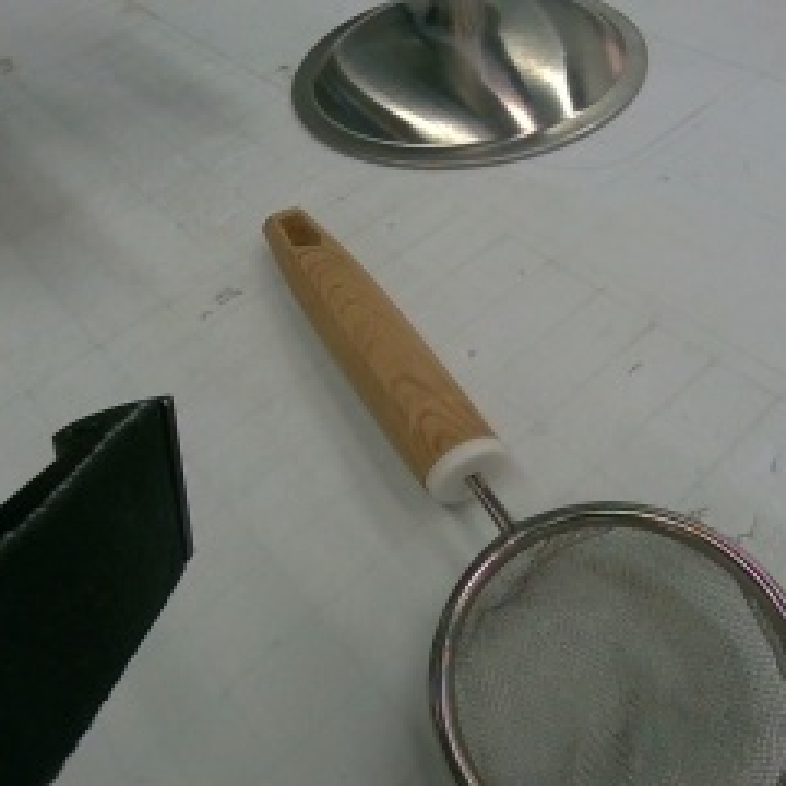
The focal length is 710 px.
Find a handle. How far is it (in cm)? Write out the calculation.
Pixel: (424, 414)
Edge pixels: (349, 371), (412, 324)
Apparent size = √((412 − 349)² + (371 − 324)²) = 79 px
Real size ≈ 2.0 cm
Distance = focal length × real size ÷ apparent size = 710 × 2.0 ÷ 79 = 18.0 cm
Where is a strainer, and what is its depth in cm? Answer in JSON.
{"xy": [627, 673], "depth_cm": 14.4}
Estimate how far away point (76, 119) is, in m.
0.313
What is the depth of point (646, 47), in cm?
29.2
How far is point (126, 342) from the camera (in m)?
0.221
